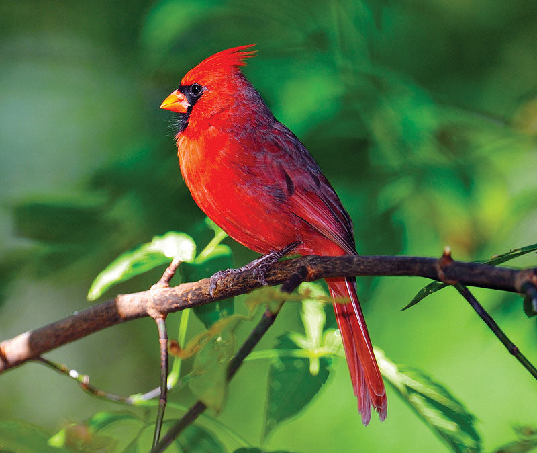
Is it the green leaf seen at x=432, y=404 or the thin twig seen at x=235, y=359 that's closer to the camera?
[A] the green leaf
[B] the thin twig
B
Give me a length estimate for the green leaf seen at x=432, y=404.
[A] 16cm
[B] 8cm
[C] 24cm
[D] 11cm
B
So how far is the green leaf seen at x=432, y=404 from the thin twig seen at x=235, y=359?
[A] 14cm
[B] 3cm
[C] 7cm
A
